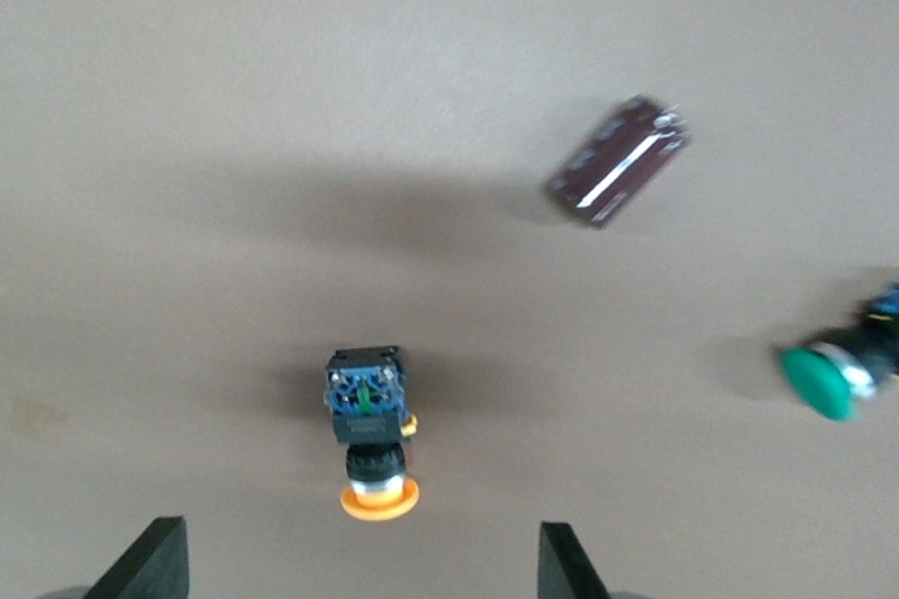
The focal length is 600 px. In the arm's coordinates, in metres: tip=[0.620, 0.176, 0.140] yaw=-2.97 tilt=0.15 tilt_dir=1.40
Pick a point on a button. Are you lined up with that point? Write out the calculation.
Button: at (369, 409)
Spot straight below the gripper: (393, 385)
Error right in the picture ≈ -0.011 m
Error up in the picture ≈ -0.010 m
Picture right, in the arm's axes = (cos(yaw), sin(yaw)) = (cos(-2.97), sin(-2.97)) = (-0.985, -0.171)
Picture up, in the arm's axes = (-sin(yaw), cos(yaw)) = (0.171, -0.985)
Move = error right * picture right + error up * picture up = -0.011 * (-0.985, -0.171) + (-0.010) * (0.171, -0.985) = (0.009, 0.012) m
Target = tip + move = (0.620, 0.176) + (0.009, 0.012) = (0.629, 0.188) m
Length of the move = sqrt(0.009^2 + 0.012^2) = 0.015 m
Lined up (within 0.02 m)? 0.015 < 0.02, so yes
